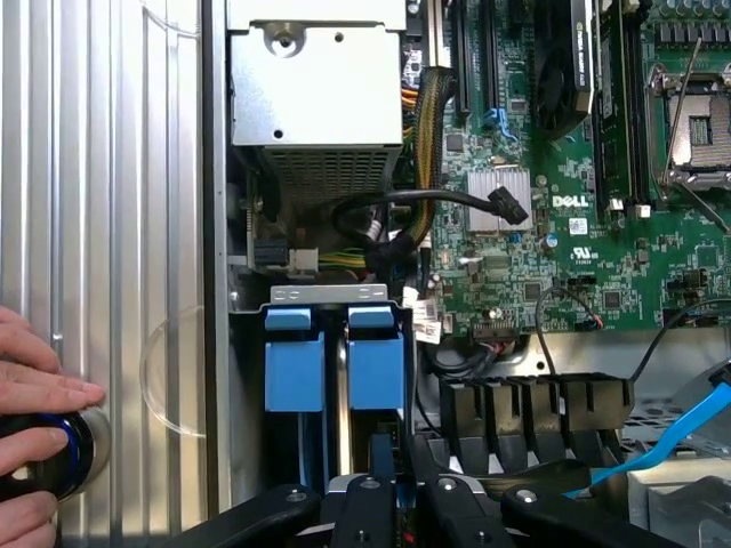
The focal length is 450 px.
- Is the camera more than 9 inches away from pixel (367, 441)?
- no
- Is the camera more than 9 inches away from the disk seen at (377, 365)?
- no
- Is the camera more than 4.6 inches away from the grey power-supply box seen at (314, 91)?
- yes
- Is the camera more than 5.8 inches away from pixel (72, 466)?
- yes
